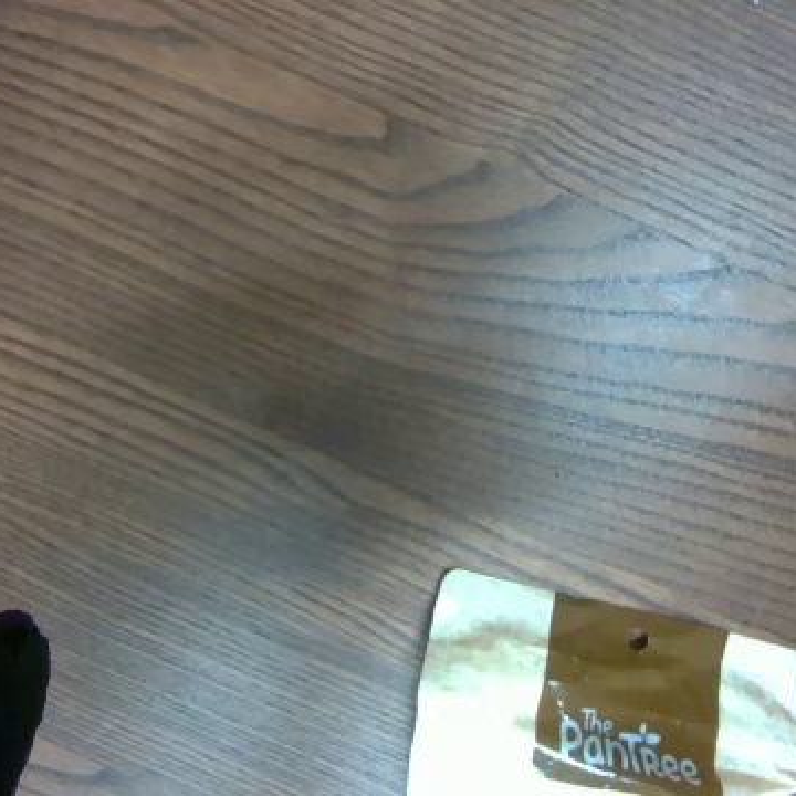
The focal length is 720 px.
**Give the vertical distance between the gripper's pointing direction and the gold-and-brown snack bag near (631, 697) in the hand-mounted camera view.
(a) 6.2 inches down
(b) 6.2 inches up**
a

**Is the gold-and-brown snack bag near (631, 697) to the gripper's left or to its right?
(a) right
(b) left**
a

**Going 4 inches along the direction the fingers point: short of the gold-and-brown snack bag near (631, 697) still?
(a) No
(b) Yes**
b

